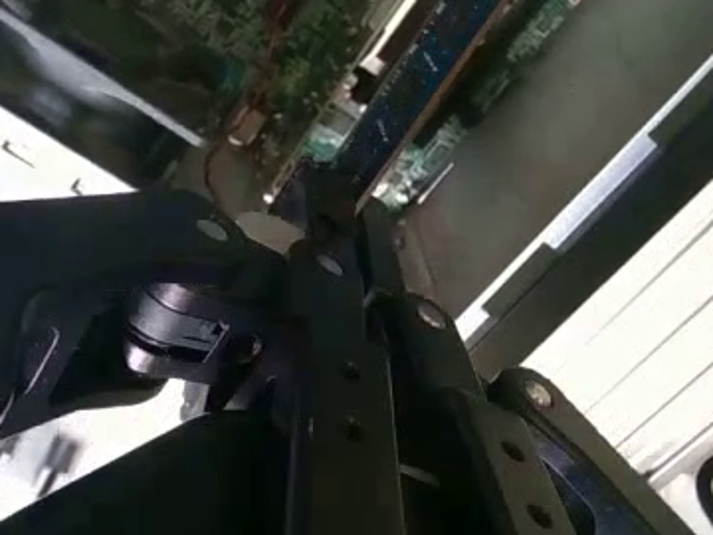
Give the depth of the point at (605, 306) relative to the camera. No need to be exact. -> Approx. 27cm
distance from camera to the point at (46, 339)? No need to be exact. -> Approx. 9cm
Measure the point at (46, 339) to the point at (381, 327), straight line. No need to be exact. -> Approx. 5cm
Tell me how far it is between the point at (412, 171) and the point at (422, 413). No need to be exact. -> Approx. 31cm
